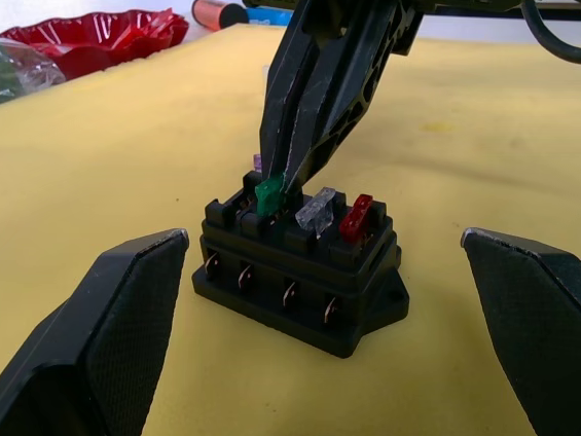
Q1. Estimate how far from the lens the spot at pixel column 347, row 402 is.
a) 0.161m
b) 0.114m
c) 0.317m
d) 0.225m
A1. b

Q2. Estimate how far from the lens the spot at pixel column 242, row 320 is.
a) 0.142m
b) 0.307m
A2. a

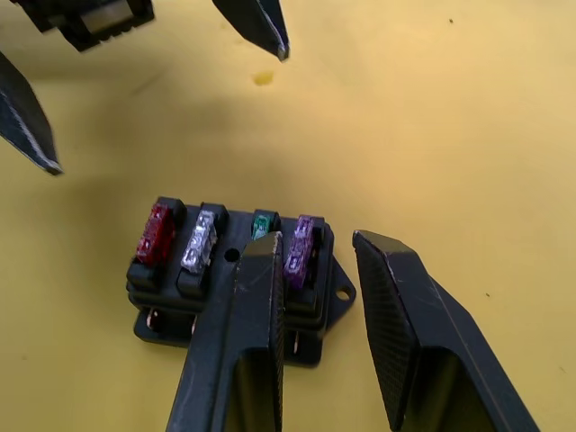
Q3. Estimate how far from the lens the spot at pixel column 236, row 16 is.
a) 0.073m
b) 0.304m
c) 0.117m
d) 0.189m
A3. c

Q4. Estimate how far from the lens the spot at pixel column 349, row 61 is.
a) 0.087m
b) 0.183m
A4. b

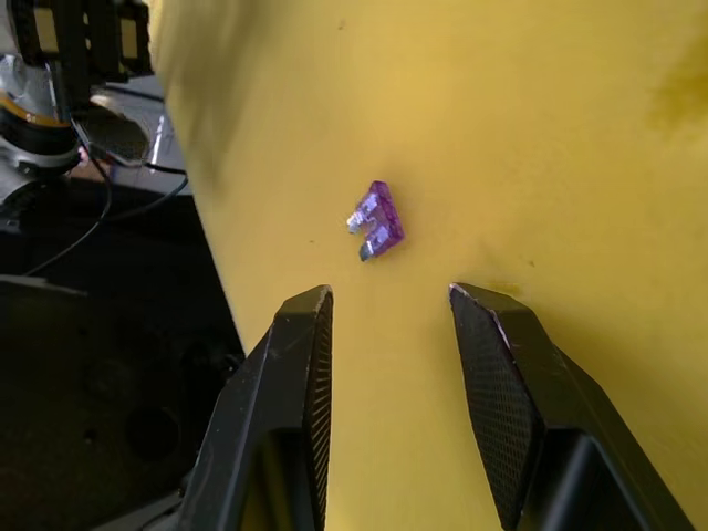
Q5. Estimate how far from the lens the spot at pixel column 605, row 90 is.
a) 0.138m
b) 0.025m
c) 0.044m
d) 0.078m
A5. d

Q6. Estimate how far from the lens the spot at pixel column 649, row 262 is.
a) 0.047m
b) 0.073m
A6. b

